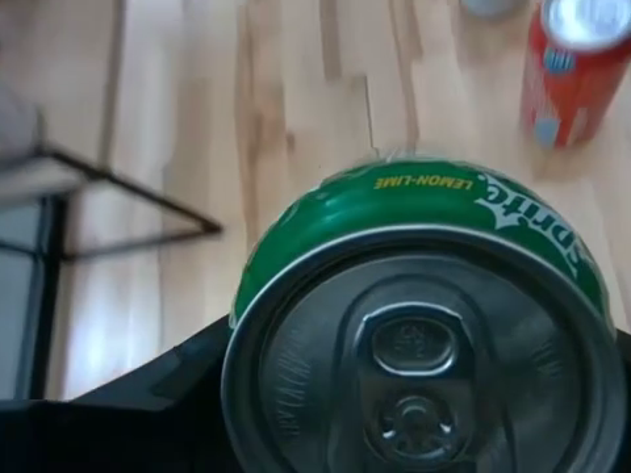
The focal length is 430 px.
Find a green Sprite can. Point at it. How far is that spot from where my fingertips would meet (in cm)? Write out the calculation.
Where the fingertips would meet: at (406, 314), depth ~ 11.0 cm
Green Sprite can: at (422, 359), depth ~ 6.7 cm
Ahead = object depth - fingertip depth = 6.7 - 11.0 = -4.3 cm
Right of the fingertips ~ -0.1 cm
Down from the fingertips ~ 0.0 cm
Total distance = sqrt(ahead**2 + right**2 + down**2) = sqrt((-4.3)**2 + (-0.1)**2 + 0.0**2) = 4.3 cm
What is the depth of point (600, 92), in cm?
27.0
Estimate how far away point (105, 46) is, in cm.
31.0
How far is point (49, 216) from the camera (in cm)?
47.9
